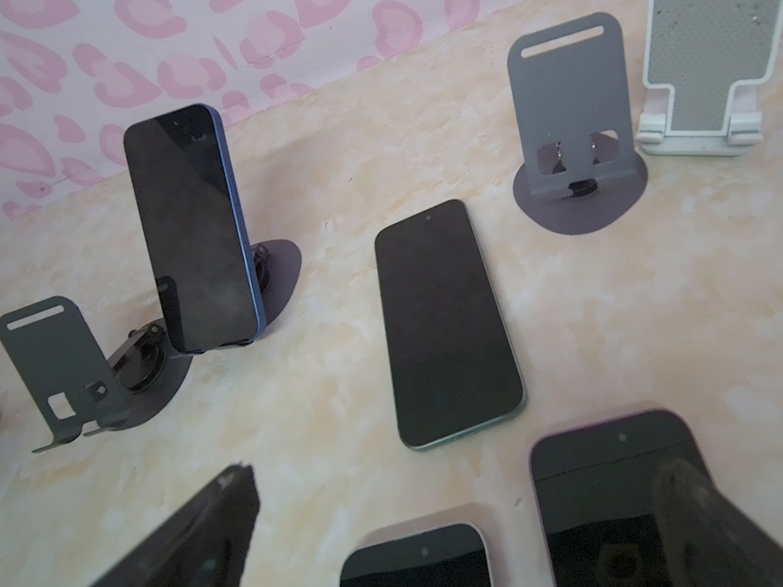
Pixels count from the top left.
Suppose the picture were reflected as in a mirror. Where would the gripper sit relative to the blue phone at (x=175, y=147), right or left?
left
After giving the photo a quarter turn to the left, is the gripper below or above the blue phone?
above
